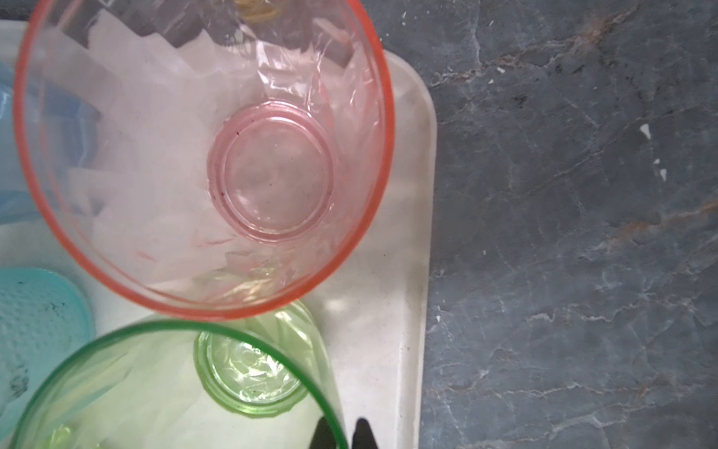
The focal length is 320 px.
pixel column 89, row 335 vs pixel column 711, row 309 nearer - pixel column 89, row 335
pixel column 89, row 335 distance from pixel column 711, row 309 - 34 cm
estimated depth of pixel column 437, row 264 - 18 cm
